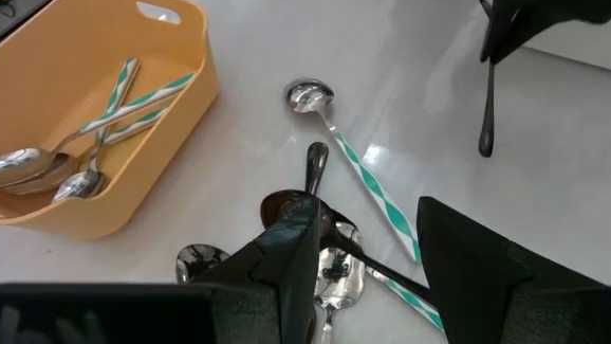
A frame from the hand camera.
Q1. What forward advance puts the fingertips level with the shiny spoon at [310, 94], in meters?
A1. 0.232

Q2. The teal-and-white patterned handle at [427, 311]: how do the jaws need to move on all three axes to get there, in meters? Count right and down and forward as positive.
A2. 0.054, 0.123, 0.086

Q3. how far is the teal-and-white striped handle at [401, 225] away from the gripper tips
In meters, please.
A3. 0.163

Q4. Which direction and how far sideways to align the fingertips with the shiny spoon at [310, 94], in meters? Use signs: + is right.
A4. -0.032

